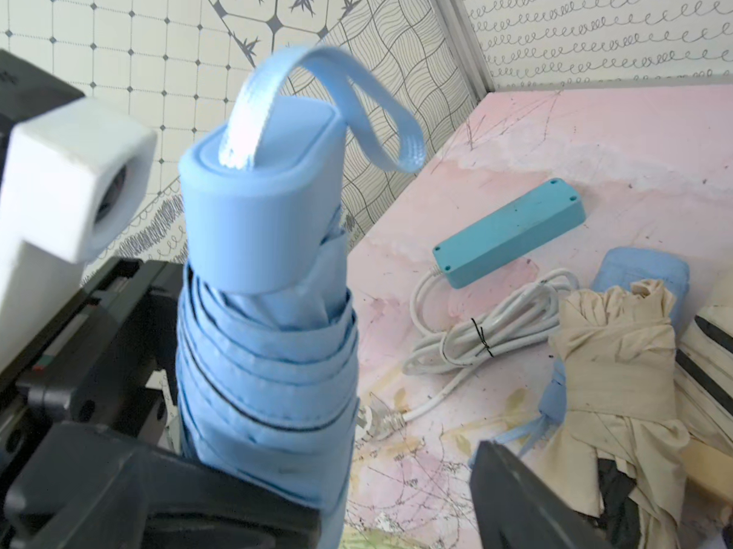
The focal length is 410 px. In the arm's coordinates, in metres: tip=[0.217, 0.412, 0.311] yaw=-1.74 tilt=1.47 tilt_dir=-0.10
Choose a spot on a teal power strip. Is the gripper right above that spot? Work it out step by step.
Teal power strip: pixel (509, 234)
Where the gripper would land: below the image
Gap right in the image ≈ 0.103 m
Gap up in the image ≈ 0.331 m
Image right, in the arm's axes = (cos(yaw), sin(yaw)) = (cos(-1.74), sin(-1.74)) = (-0.168, -0.986)
Image up, in the arm's axes = (-sin(yaw), cos(yaw)) = (0.986, -0.168)
Move = gap right × image right + gap up × image up = 0.103 × (-0.168, -0.986) + 0.331 × (0.986, -0.168) = (0.309, -0.157) m
Target = tip + move = (0.217, 0.412) + (0.309, -0.157) = (0.526, 0.255) m
Length of the move = √(0.309² + (-0.157)²) = 0.347 m
Lined up (within 0.02 m)? 0.347 ≥ 0.02, so no
